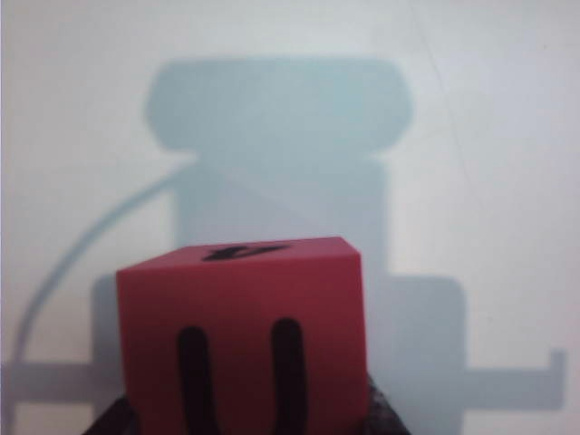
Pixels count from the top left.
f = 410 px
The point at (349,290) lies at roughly 85 mm from the camera.
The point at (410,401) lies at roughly 136 mm from the camera.
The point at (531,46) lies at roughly 133 mm from the camera.
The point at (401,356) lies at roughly 135 mm from the camera.
